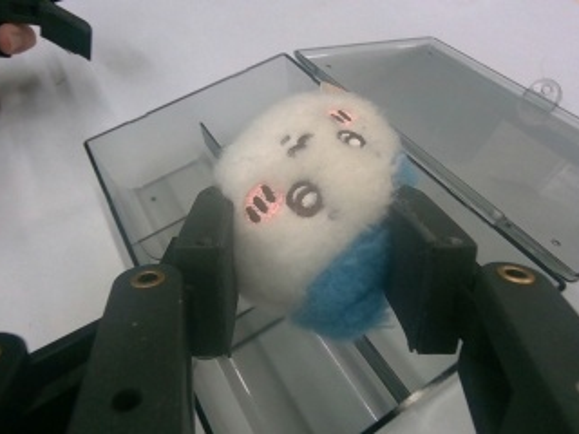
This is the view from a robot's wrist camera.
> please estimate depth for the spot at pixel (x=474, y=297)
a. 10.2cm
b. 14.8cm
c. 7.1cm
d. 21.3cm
c. 7.1cm
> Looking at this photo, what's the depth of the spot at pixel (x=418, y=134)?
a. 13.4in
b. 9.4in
b. 9.4in
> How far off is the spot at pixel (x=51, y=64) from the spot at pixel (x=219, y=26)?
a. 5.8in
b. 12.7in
a. 5.8in
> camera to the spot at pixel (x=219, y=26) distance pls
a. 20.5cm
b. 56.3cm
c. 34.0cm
c. 34.0cm
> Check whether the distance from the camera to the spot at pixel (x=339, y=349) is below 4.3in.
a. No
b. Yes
a. No
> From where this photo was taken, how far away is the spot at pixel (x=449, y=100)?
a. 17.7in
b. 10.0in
b. 10.0in
